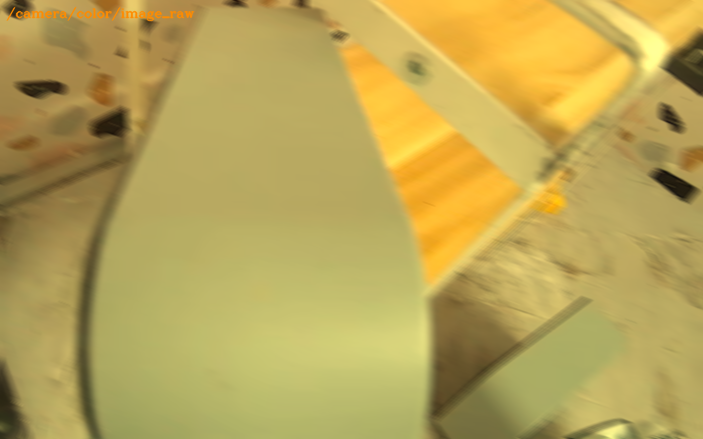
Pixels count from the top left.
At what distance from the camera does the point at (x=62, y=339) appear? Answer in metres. About 0.344 m.
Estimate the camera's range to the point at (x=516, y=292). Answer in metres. About 0.547 m.
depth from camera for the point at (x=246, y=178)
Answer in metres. About 0.064 m.
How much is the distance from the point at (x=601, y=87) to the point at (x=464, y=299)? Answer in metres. About 0.405 m.
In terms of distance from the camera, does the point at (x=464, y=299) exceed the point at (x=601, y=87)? Yes.
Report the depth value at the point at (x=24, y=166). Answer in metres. About 0.414 m.
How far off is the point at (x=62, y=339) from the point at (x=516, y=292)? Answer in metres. About 0.452 m.
